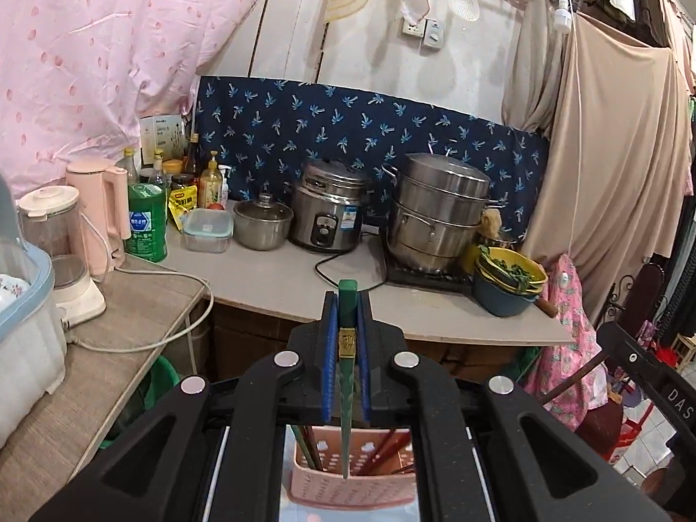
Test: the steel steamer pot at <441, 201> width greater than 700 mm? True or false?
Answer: False.
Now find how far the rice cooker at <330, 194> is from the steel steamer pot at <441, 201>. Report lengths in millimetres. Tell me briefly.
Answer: approx 320 mm
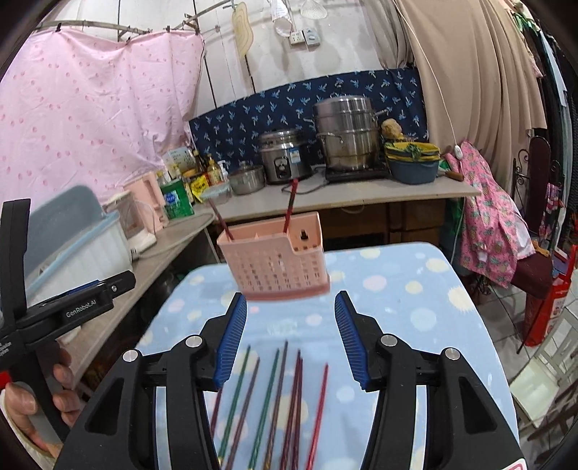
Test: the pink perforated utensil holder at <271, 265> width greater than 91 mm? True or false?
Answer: True.
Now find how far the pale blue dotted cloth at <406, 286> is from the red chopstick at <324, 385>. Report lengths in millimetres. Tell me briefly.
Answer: approx 243 mm
